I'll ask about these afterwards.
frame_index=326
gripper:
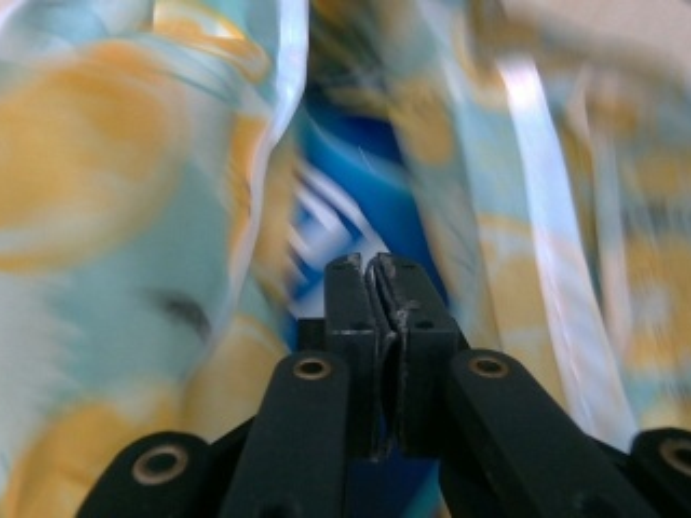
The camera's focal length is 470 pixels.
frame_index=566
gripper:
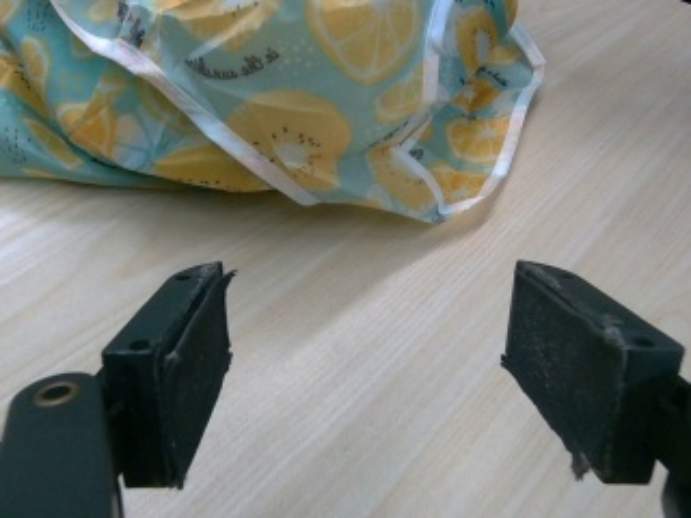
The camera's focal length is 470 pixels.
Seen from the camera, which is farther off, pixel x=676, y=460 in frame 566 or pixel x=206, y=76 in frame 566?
Pixel x=206, y=76 in frame 566 sits farther back.
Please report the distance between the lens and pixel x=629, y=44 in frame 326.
Close to 29.7 centimeters.
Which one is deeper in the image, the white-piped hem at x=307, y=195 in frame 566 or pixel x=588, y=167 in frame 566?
Pixel x=588, y=167 in frame 566 is further.
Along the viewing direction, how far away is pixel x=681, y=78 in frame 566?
Roughly 35.2 centimeters.
